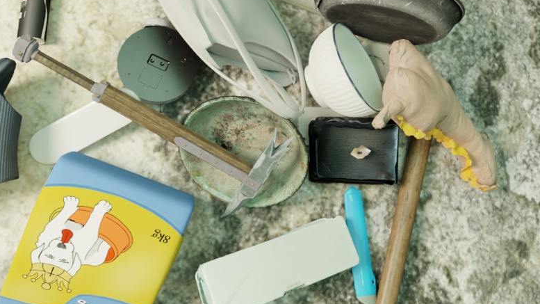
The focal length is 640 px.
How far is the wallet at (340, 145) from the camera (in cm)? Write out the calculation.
Edge pixels: (308, 151), (398, 151)
True size across the view ~ 11.5 cm
Size in the image = 398 - 308 = 90 px
Distance from the camera = focal length * true size / size in the image = 640 * 11.5 / 90 = 81.8 cm
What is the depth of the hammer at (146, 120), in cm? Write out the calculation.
Edge pixels: (13, 47), (288, 152)
True size across the view ~ 33.4 cm
Size in the image = sqrt((288 - 13)**2 + (152 - 47)**2) = 294 px
Distance from the camera = focal length * true size / size in the image = 640 * 33.4 / 294 = 72.7 cm
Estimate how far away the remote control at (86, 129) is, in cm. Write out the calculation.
Edge pixels: (31, 157), (116, 112)
True size across the view ~ 11.2 cm
Size in the image = sqrt((116 - 31)**2 + (157 - 112)**2) = 96 px
Distance from the camera = focal length * true size / size in the image = 640 * 11.2 / 96 = 74.7 cm
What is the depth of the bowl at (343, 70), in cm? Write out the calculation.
Edge pixels: (342, 25), (342, 116)
True size across the view ~ 11.0 cm
Size in the image = 116 - 25 = 91 px
Distance from the camera = focal length * true size / size in the image = 640 * 11.0 / 91 = 77.4 cm
